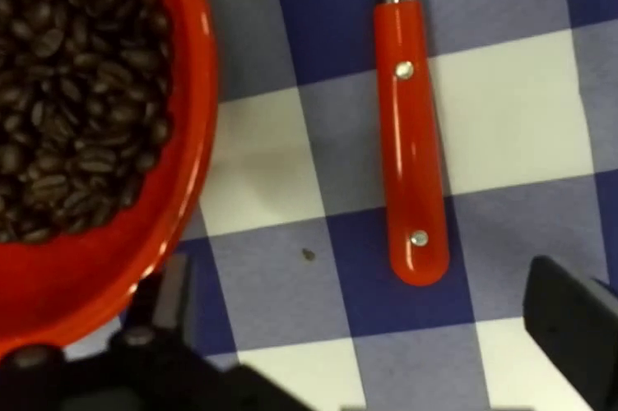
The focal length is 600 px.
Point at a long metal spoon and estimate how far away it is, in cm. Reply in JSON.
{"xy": [408, 108], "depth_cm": 17.7}
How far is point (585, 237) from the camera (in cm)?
18.4
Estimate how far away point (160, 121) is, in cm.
18.2
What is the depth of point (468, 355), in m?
0.197
